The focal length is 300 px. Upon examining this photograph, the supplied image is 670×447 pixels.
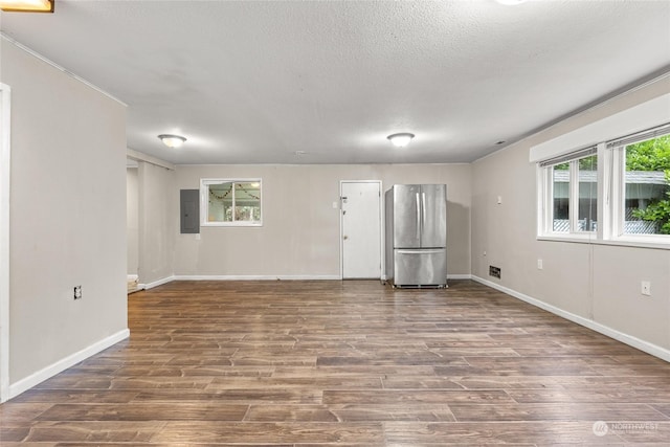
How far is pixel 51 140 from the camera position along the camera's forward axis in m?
2.17

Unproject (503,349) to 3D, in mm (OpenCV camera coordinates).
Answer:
(1443, 1079, 2588)

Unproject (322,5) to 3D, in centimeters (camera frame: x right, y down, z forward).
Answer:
(-6, -116, 161)

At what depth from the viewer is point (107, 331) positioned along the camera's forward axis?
268 cm

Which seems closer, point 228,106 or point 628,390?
point 628,390

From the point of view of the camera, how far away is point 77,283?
238 cm

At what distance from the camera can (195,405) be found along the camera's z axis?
5.92 feet

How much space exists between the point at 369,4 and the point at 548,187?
3533mm

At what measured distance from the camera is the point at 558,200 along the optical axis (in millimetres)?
3756

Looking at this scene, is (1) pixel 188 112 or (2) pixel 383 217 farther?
(2) pixel 383 217

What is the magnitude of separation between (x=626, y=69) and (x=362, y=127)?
2310 millimetres

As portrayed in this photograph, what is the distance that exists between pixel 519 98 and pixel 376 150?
7.36 ft

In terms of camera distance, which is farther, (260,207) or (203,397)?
(260,207)

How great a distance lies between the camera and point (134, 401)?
1848 mm

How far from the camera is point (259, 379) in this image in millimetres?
2109

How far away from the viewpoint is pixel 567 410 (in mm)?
1740

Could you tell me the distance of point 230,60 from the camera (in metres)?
2.14

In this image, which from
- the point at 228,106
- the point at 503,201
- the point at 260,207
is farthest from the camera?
the point at 260,207

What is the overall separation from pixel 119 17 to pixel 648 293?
425cm

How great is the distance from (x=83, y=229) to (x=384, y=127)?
3152 millimetres

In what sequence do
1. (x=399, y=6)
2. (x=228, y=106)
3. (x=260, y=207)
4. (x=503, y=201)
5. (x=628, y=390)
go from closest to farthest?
(x=399, y=6)
(x=628, y=390)
(x=228, y=106)
(x=503, y=201)
(x=260, y=207)

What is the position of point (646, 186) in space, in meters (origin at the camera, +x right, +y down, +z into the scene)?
(2.79, -0.33, 2.70)

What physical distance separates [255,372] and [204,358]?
1.72 feet
